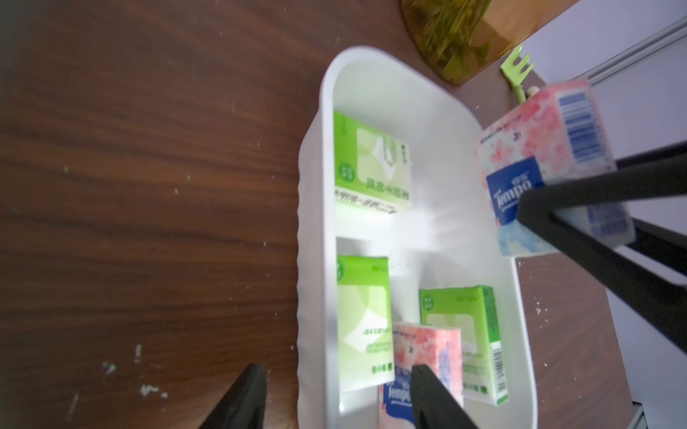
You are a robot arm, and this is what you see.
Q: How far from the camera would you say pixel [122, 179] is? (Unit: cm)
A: 12.2 cm
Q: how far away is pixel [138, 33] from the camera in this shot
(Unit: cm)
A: 13.8 cm
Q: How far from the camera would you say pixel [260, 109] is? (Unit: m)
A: 0.169 m
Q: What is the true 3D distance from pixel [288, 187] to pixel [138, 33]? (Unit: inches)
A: 4.5 in
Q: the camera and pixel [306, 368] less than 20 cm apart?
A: yes
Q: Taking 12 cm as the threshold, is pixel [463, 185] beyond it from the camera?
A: yes
